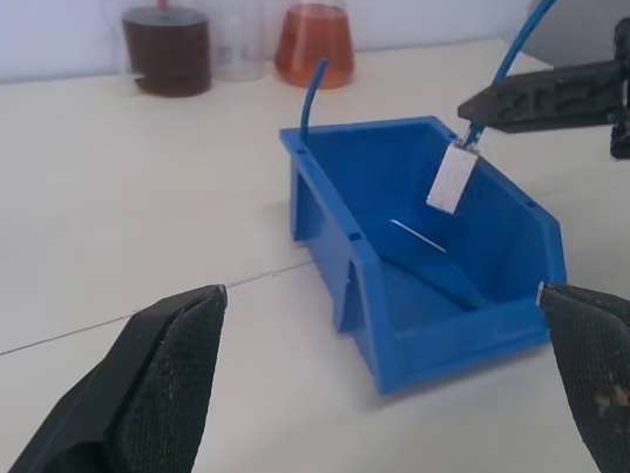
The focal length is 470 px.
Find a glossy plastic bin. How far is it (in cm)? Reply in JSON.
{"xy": [374, 294], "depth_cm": 21.8}
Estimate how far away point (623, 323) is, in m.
0.074
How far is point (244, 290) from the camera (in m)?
0.301
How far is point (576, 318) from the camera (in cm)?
8.7
